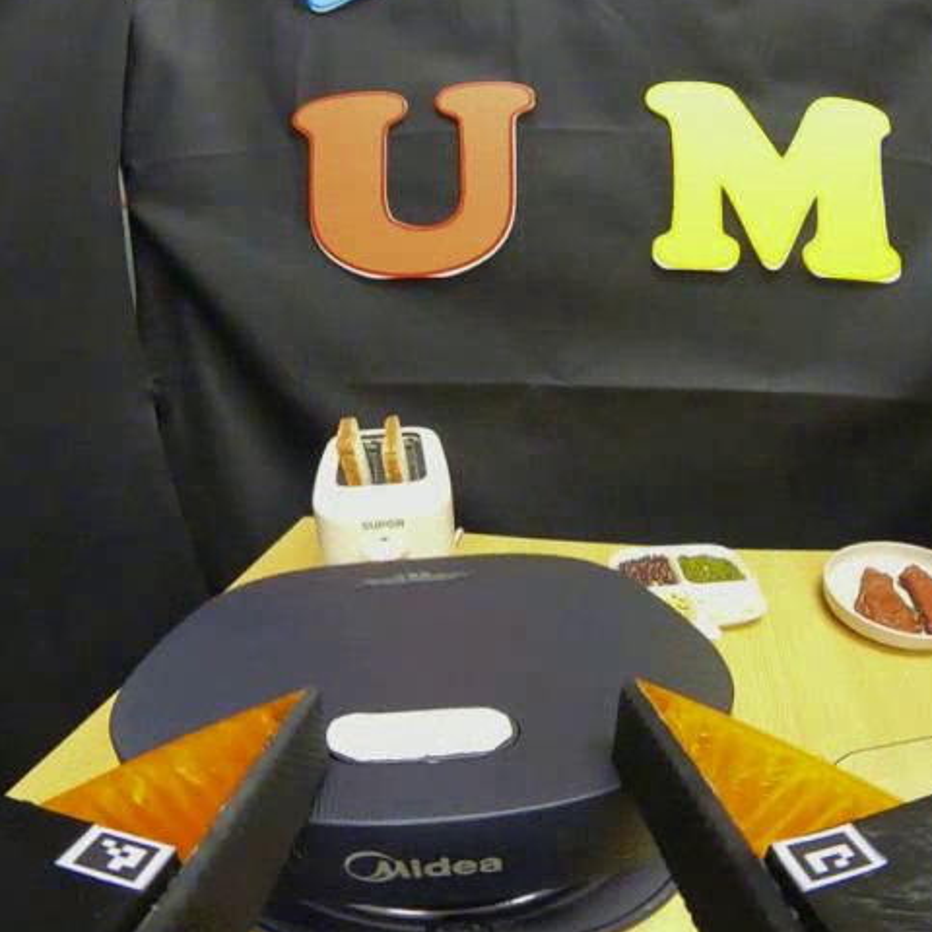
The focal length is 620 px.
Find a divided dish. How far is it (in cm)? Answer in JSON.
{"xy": [694, 575], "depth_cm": 60.3}
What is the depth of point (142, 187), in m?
0.70
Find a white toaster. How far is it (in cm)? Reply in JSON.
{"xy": [385, 503], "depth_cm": 48.9}
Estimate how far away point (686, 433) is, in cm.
75.5
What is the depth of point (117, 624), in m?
0.77
